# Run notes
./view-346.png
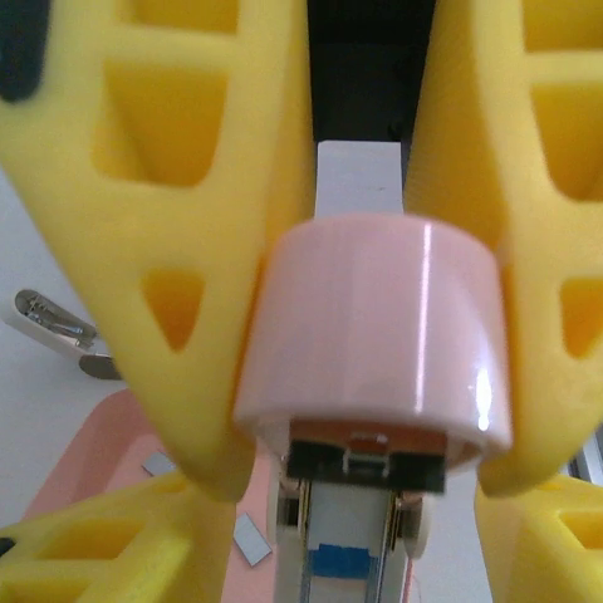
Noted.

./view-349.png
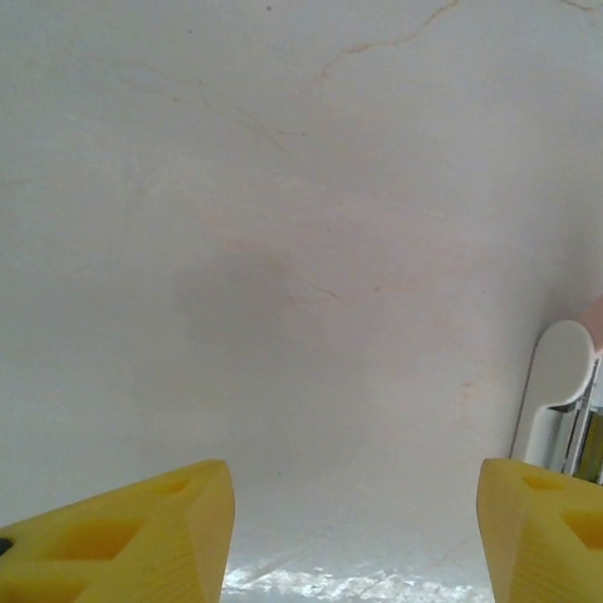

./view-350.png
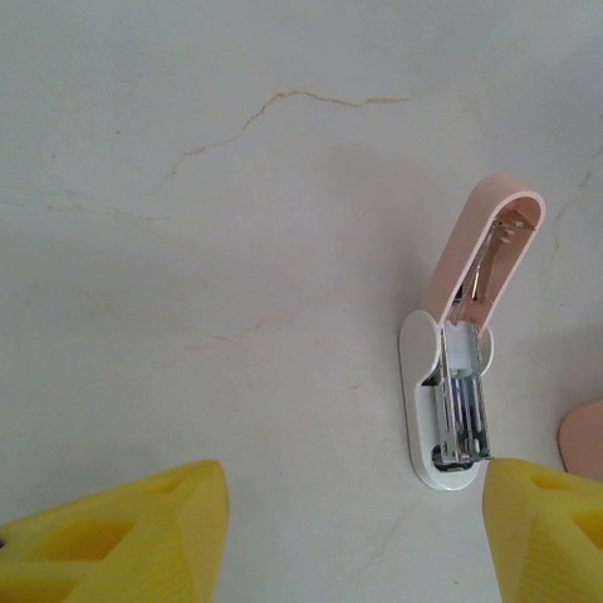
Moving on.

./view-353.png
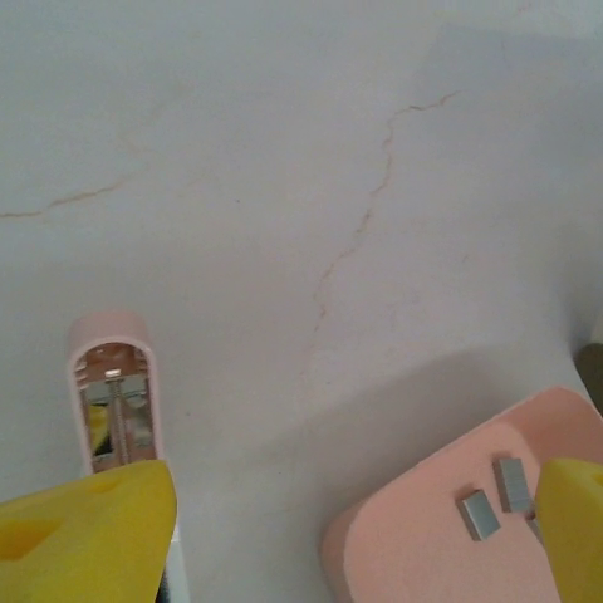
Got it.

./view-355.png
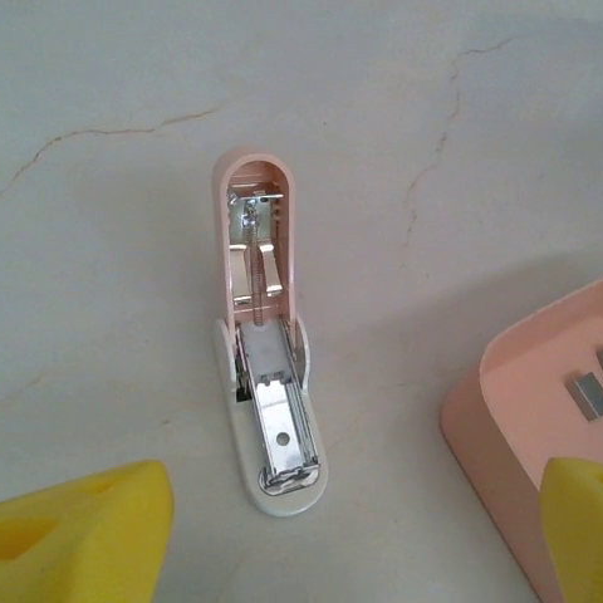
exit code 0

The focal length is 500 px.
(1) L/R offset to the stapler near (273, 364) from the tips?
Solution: Left by 0.026 m.
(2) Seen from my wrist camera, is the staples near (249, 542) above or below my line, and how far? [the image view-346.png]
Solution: Down by 0.154 m.
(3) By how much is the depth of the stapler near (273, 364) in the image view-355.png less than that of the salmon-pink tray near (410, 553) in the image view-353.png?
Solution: 0.037 m.
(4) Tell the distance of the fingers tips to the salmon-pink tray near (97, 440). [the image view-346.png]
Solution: About 0.229 m.
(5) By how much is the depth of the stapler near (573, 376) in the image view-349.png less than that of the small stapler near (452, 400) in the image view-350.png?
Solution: 0.038 m.
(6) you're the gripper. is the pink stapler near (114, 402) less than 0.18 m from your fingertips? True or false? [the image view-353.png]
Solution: True.
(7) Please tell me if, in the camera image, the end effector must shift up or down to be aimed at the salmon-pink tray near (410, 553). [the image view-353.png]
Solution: Down.
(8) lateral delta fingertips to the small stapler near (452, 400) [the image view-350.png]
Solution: Right by 0.036 m.
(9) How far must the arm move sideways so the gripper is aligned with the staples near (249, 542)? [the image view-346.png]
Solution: Left by 0.054 m.
